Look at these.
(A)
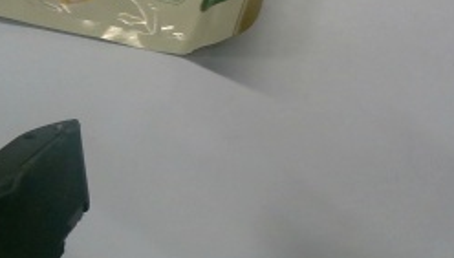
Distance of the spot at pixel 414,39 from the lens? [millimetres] 191
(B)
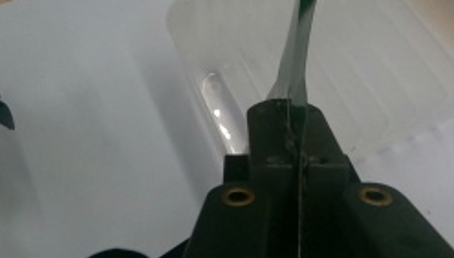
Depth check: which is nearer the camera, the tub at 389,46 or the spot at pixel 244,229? spot at pixel 244,229
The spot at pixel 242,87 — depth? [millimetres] 350
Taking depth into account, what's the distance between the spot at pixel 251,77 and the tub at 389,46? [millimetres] 118
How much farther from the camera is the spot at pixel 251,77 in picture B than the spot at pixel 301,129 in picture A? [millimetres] 177
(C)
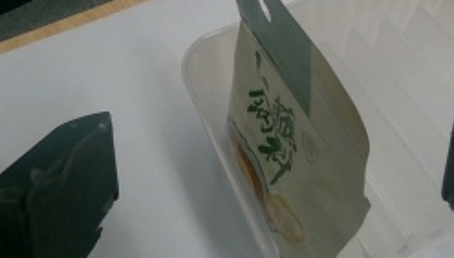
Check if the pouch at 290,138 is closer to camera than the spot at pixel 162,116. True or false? True
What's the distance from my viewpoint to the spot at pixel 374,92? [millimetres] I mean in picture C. 274
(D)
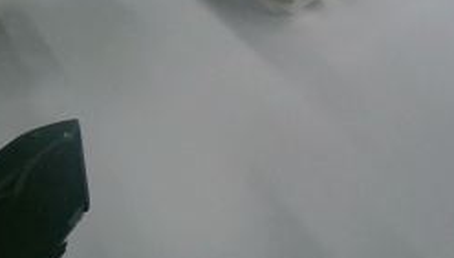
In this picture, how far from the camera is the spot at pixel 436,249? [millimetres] 176
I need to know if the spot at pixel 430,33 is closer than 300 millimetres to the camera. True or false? True
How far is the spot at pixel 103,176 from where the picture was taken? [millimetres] 229
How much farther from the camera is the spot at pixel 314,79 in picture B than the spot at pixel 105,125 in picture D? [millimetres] 81
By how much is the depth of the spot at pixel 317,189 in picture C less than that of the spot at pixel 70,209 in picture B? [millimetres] 153
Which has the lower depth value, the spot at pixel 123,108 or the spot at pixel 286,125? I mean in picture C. spot at pixel 286,125
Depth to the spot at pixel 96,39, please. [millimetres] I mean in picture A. 209
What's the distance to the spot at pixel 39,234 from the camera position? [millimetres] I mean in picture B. 299
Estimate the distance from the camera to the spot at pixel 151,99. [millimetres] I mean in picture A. 189
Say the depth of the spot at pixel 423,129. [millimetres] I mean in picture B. 324
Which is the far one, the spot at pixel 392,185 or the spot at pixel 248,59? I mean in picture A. spot at pixel 248,59
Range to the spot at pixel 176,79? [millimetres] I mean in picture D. 255
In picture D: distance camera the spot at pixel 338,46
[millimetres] 244
